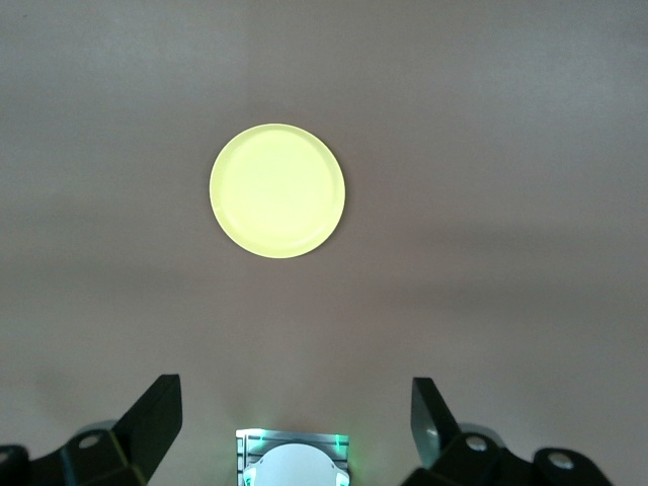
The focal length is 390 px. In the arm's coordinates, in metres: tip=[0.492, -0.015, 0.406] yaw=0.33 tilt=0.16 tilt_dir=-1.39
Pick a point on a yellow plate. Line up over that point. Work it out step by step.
Yellow plate: pixel (275, 191)
Going straight down, the gripper lands at: (322, 209)
Gap right in the image ~ -0.065 m
Gap up in the image ~ 0.026 m
Image right, in the arm's axes = (cos(yaw), sin(yaw)) = (cos(0.33), sin(0.33)) = (0.946, 0.324)
Image up, in the arm's axes = (-sin(yaw), cos(yaw)) = (-0.324, 0.946)
Move = gap right * image right + gap up * image up = -0.065 * (0.946, 0.324) + 0.026 * (-0.324, 0.946) = (-0.070, 0.004) m
New position = tip + move = (0.492, -0.015) + (-0.070, 0.004) = (0.422, -0.011) m
Distance to move = sqrt((-0.070)**2 + 0.004**2) = 0.070 m
Already lined up (within 0.02 m)? 0.070 >= 0.02, so no
